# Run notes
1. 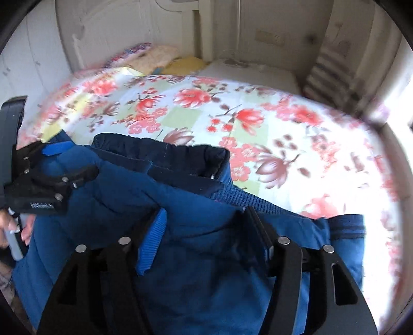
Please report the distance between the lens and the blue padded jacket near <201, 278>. around 89 millimeters
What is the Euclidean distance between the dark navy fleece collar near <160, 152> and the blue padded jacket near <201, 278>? around 149 millimeters
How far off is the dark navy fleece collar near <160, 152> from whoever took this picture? around 190 millimeters
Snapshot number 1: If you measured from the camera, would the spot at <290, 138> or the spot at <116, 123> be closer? the spot at <290, 138>
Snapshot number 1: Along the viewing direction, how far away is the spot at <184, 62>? around 802 millimeters
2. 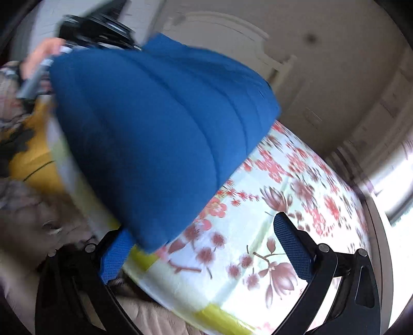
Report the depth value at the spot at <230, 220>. around 195 millimeters
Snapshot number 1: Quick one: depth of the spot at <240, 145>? around 227 millimeters
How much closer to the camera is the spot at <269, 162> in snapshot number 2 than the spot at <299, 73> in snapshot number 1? 422 millimeters
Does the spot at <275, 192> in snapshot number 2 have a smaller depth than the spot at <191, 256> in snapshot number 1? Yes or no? no
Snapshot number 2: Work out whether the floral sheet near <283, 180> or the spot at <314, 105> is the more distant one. the spot at <314, 105>
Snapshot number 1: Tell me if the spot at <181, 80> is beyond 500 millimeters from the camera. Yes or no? no
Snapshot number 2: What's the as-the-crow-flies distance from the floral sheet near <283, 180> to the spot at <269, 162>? around 50 millimeters
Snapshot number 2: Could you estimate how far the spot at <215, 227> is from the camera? around 179 millimeters
